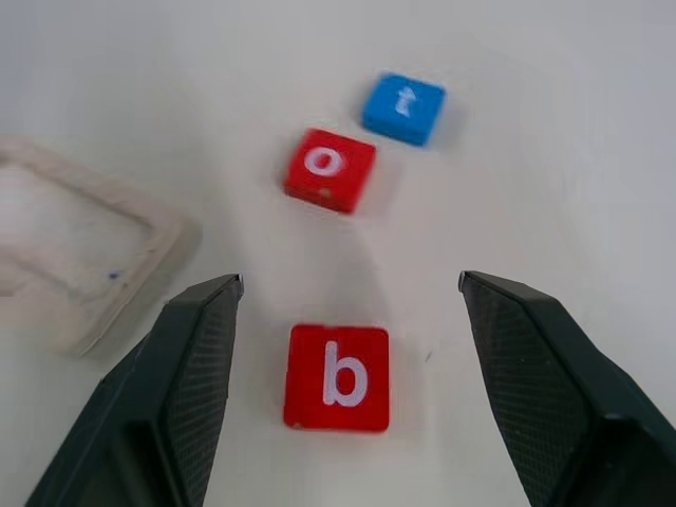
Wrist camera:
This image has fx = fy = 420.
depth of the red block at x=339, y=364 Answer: 13.3 centimeters.
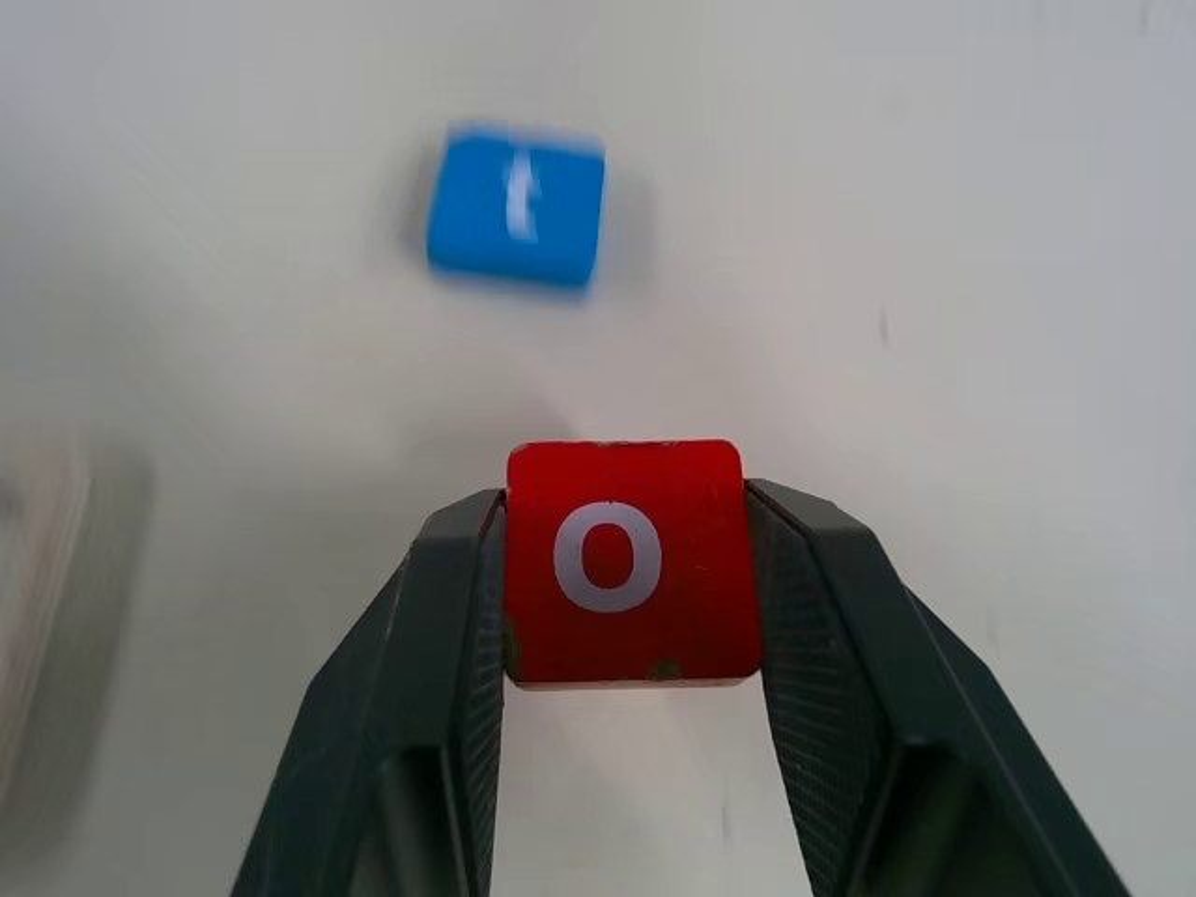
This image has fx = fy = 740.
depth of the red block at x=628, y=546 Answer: 9.6 centimeters.
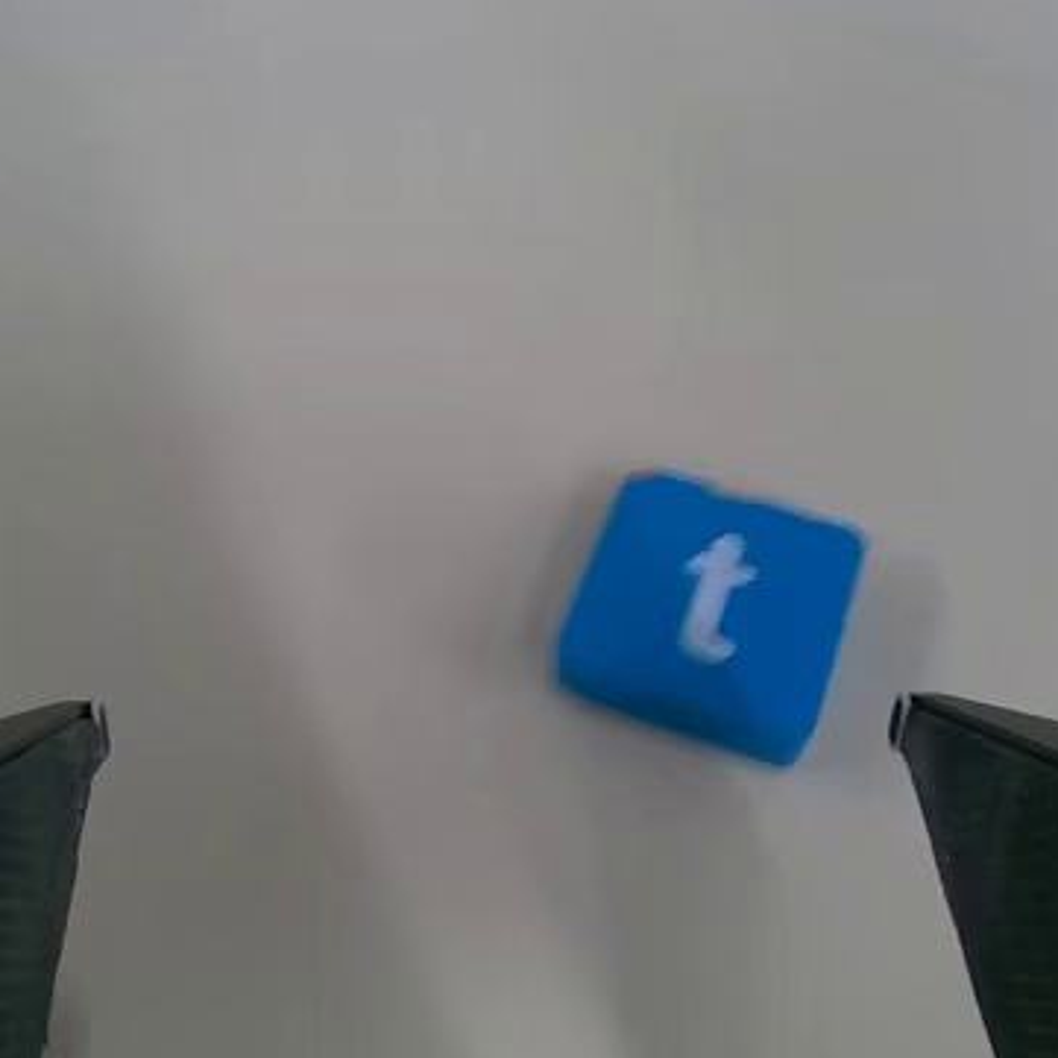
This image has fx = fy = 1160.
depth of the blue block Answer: 13.9 centimeters.
